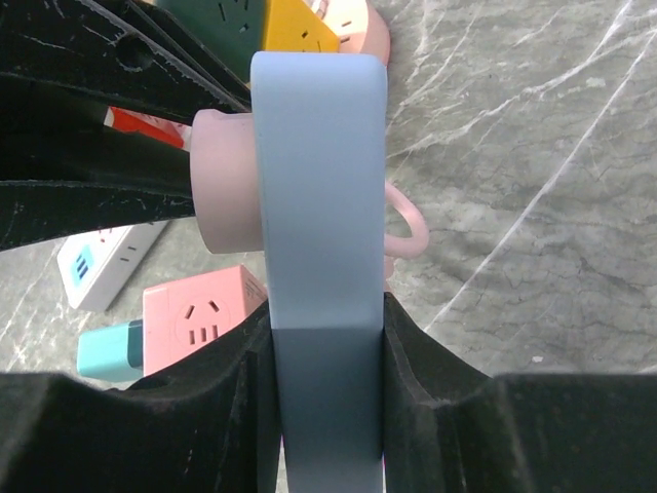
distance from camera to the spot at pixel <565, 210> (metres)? 0.203 m
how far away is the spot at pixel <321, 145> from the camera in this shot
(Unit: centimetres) 9.2 cm
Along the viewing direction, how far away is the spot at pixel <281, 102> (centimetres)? 8.9 cm
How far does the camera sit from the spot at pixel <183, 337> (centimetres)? 24.0 cm
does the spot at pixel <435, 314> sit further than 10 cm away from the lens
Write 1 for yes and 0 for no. 1
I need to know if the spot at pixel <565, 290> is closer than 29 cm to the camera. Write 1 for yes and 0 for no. 1
